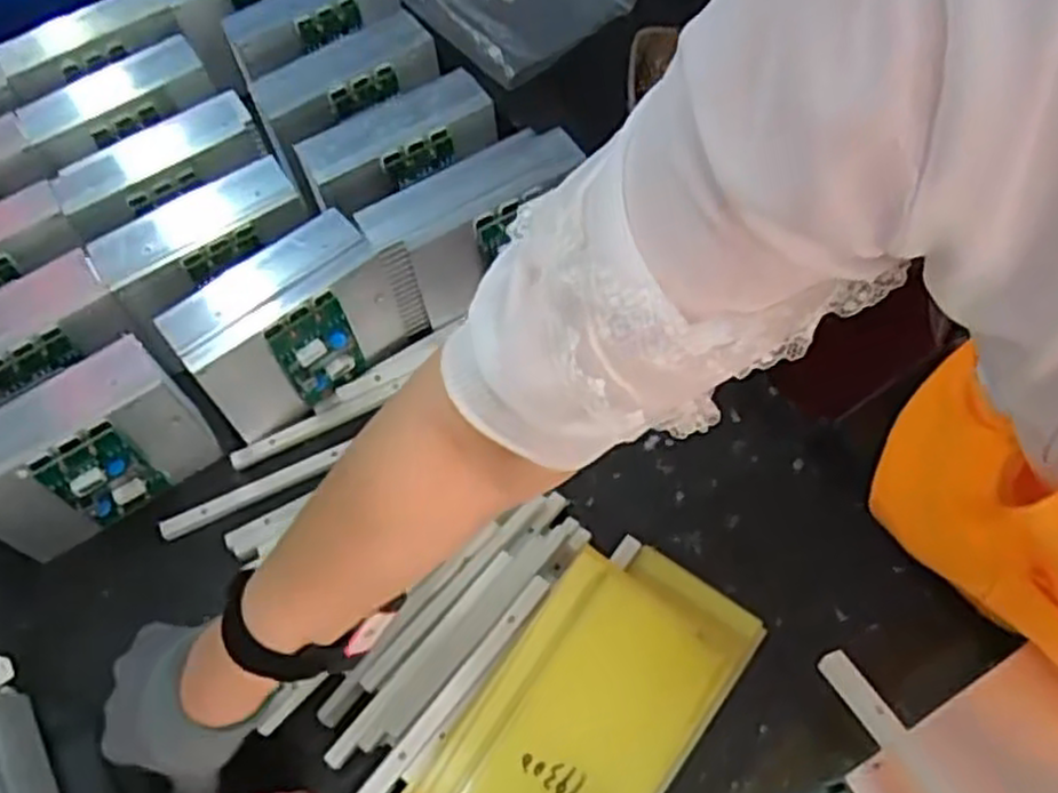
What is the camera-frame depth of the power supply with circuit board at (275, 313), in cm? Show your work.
Opposite edges: (198, 388), (405, 251)
True size parallel to the image plane ≈ 19.3 cm
Apparent size = √((405 - 198)² + (388 - 251)²) = 248 px
Focal length ≈ 870 px
Distance = focal length × true size / apparent size = 870 × 19.3 / 248 = 67.7 cm
